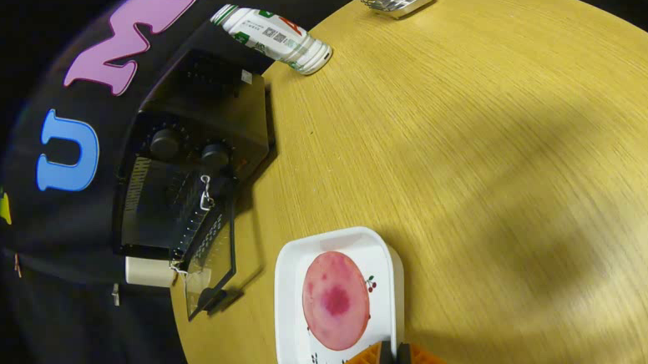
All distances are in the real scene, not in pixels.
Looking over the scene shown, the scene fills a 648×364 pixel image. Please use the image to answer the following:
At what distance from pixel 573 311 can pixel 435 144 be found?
16.5 cm

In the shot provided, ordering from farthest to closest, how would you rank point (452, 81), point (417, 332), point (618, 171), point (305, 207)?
point (305, 207), point (452, 81), point (417, 332), point (618, 171)

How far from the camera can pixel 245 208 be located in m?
0.38

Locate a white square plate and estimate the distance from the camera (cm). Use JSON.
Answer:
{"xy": [294, 325], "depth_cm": 20.5}

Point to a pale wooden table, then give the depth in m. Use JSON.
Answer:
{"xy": [528, 174], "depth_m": 0.135}

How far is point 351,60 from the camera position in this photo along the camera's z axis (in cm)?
32.7

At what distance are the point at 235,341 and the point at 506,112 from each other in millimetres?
450

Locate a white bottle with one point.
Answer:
(272, 37)

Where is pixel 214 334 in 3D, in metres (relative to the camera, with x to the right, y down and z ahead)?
(-0.217, 0.282, 0.387)

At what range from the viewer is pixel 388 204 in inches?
8.11

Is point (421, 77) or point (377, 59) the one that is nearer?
point (421, 77)

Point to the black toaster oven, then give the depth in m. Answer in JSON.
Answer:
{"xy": [193, 167], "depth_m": 0.321}

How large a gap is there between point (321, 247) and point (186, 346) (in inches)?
25.18

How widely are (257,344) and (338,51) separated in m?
0.47

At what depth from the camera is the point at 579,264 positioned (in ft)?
0.31

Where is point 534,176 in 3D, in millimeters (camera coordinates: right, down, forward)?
(125, -10, 132)

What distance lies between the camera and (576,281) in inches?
3.61

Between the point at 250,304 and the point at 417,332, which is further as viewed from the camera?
the point at 250,304

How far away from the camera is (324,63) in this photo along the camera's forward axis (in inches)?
14.46

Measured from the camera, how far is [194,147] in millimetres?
297

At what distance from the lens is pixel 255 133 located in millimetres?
338

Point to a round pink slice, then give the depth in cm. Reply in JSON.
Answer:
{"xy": [336, 300], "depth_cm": 17.9}
